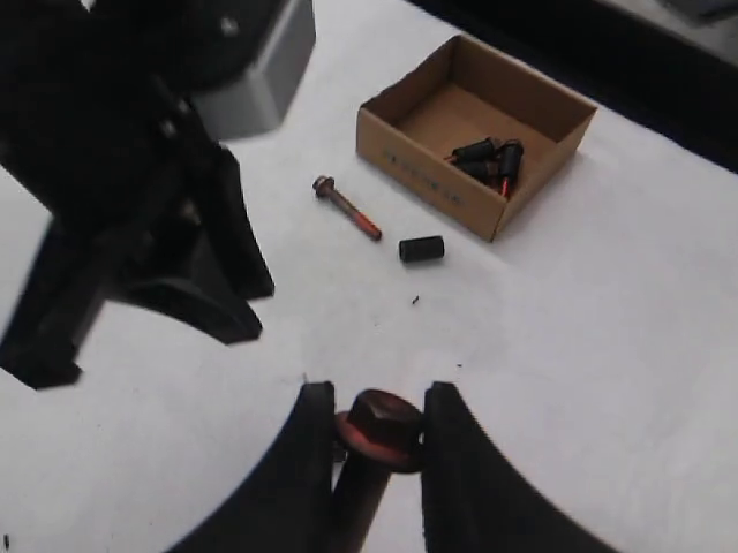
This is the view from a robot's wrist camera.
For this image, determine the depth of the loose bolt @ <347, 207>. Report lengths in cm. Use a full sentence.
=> The z-distance from the camera to the loose bolt @ <347, 207> is 47.8 centimetres.
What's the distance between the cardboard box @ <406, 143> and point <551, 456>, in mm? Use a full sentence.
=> Going straight from the cardboard box @ <406, 143> to point <551, 456> covers 259 millimetres.
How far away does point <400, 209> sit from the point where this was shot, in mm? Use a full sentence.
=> The distance between the lens and point <400, 209> is 494 millimetres.
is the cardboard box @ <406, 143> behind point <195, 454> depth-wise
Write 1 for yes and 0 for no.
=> 1
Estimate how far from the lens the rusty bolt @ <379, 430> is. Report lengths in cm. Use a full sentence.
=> In camera coordinates, the rusty bolt @ <379, 430> has a depth of 10.0 centimetres.
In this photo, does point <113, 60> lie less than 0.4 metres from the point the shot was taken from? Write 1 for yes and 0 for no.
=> 1
